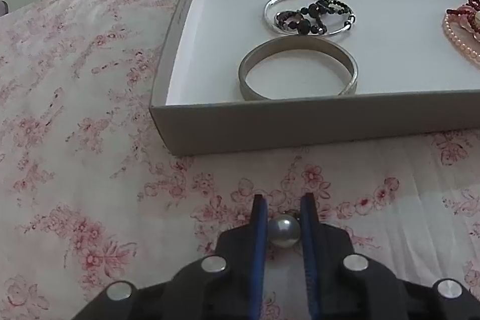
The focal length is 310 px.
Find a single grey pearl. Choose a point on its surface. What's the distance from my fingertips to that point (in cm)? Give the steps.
Where the fingertips would meet: pixel (283, 211), depth: about 13.1 cm
Single grey pearl: pixel (283, 231), depth: about 11.7 cm
Ahead = object depth - fingertip depth = 11.7 - 13.1 = -1.4 cm
Right of the fingertips: about 0.0 cm
Down from the fingertips: about 0.5 cm
Straight-line distance = sqrt(ahead^2 + right^2 + down^2) = sqrt((-1.4)^2 + 0.0^2 + 0.5^2) = 1.5 cm
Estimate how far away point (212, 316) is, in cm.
6.5
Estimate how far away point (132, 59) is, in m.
0.198
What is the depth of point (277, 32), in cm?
21.0
